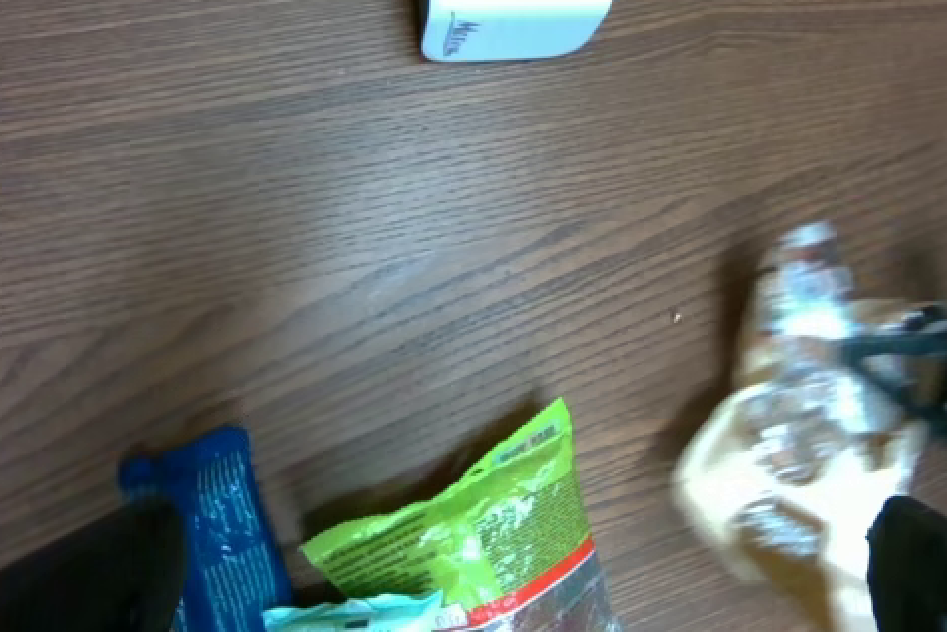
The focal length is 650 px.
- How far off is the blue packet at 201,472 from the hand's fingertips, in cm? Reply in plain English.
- From the end effector fingertips to the blue packet at 201,472 it is 24.5 centimetres.
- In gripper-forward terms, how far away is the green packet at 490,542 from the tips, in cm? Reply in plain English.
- The along-axis distance from the fingertips to the green packet at 490,542 works out to 16.3 centimetres.
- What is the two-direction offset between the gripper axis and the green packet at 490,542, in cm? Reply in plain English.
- The in-plane displacement from the gripper axis to the green packet at 490,542 amounts to 1.5 centimetres left and 17.5 centimetres down.
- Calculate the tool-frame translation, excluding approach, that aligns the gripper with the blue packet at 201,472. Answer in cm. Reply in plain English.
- To line the gripper up with the blue packet at 201,472 in its own frame, it should move 14.3 centimetres left and 12.5 centimetres down.
